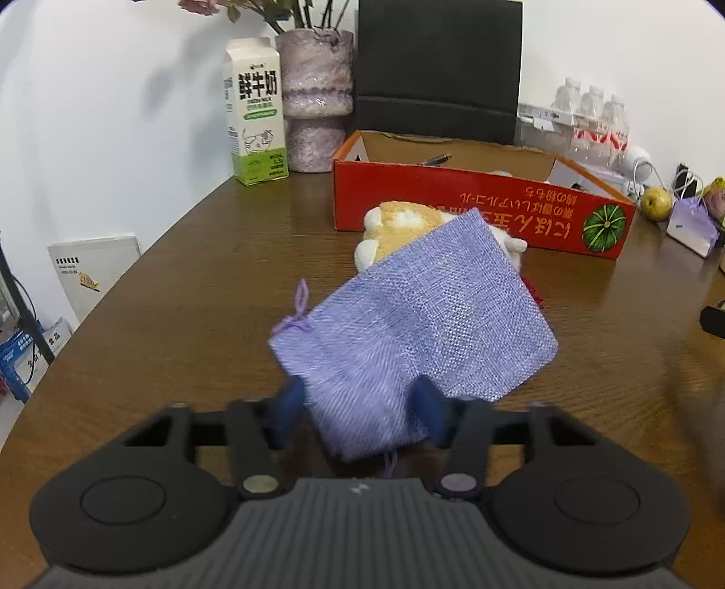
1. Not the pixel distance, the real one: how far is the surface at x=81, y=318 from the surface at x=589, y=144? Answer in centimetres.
A straight line from the surface at x=81, y=318 to the surface at x=589, y=144 would be 150.3 cm long.
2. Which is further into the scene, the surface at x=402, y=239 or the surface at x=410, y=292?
As for the surface at x=402, y=239 and the surface at x=410, y=292, the farther away is the surface at x=402, y=239.
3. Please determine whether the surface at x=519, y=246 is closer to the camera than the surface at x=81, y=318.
Yes.
